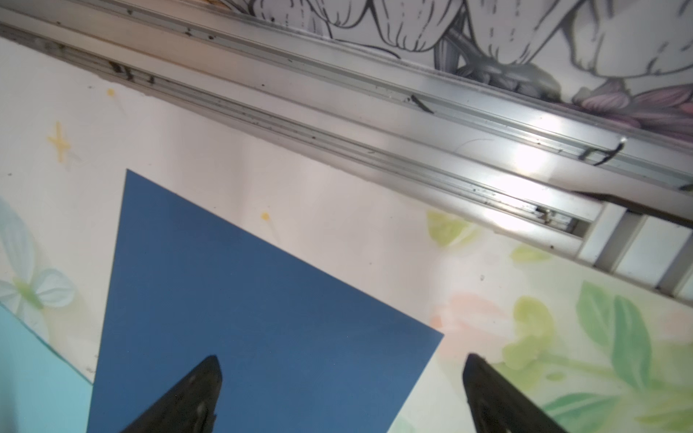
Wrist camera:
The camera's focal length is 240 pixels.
The distance from the camera to the spot at (490, 110) comes out to 15 centimeters.
In camera coordinates, the spot at (559, 233) has a depth of 13 centimeters.
Between the spot at (360, 364) and the spot at (102, 343), the one that lies farther from the camera is the spot at (102, 343).
The distance from the camera to the silver aluminium rail near (528, 164) comes out to 15 centimeters.
The z-distance from the camera to the spot at (177, 184) is 16 centimeters.
Taking depth into account, the silver aluminium rail near (528, 164) and the spot at (559, 233) are 4 centimeters apart.
Depth comparison of the spot at (386, 191) and the spot at (114, 150): the farther is the spot at (114, 150).
